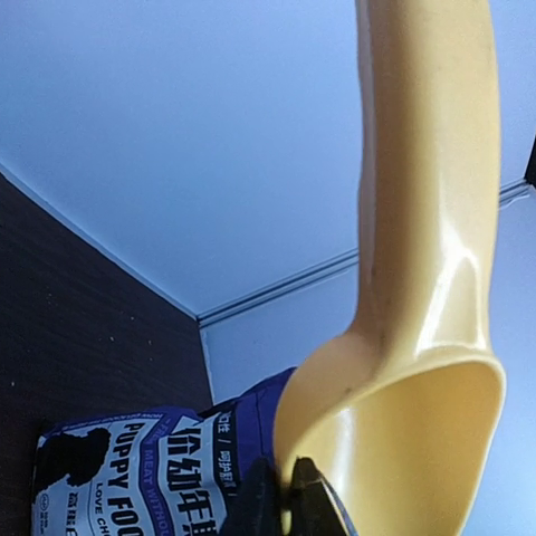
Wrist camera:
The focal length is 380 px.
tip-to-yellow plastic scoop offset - 29 mm right, 17 mm up and 9 mm forward.
